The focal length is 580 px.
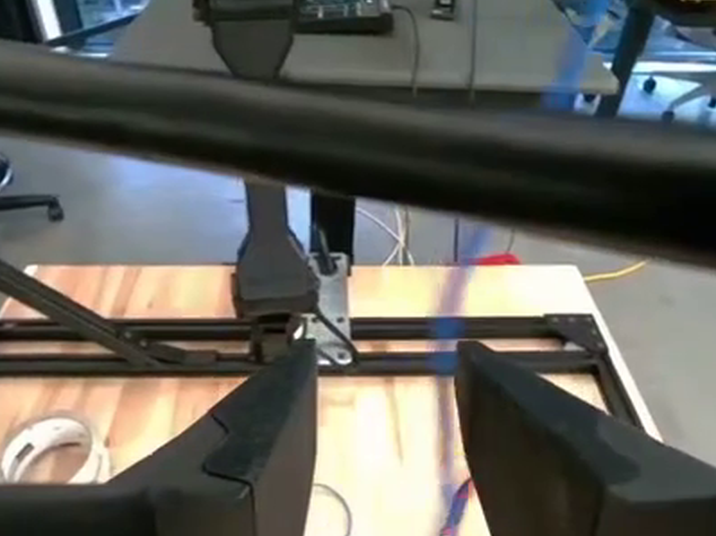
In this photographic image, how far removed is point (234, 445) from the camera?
65 millimetres

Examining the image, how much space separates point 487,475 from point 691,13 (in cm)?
201.9

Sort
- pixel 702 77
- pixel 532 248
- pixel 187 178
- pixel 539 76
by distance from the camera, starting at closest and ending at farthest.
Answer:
1. pixel 539 76
2. pixel 532 248
3. pixel 187 178
4. pixel 702 77

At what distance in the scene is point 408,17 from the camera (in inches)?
35.90

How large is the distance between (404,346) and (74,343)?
1.263ft

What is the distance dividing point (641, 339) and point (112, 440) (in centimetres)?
163.1

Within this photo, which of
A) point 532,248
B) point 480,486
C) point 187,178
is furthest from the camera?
point 187,178

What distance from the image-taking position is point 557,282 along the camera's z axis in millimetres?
777

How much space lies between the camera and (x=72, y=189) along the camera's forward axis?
2198 mm

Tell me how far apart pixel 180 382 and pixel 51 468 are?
150mm

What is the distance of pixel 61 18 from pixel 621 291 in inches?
112.07

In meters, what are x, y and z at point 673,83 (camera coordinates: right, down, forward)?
(1.630, -0.957, 3.036)

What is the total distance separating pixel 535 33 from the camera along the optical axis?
90.8 cm

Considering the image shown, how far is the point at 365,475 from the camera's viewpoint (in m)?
0.56

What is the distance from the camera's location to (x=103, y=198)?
2.16 meters

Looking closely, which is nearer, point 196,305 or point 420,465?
point 420,465

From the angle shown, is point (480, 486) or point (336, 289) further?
point (336, 289)

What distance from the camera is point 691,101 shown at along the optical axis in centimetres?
289.1

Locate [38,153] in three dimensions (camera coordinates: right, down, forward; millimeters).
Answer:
(-1343, -483, 2366)

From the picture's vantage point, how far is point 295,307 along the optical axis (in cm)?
58.2

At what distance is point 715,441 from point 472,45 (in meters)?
1.28

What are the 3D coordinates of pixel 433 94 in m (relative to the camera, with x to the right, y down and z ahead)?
(0.099, -0.232, 0.773)

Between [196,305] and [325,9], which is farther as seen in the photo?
[325,9]
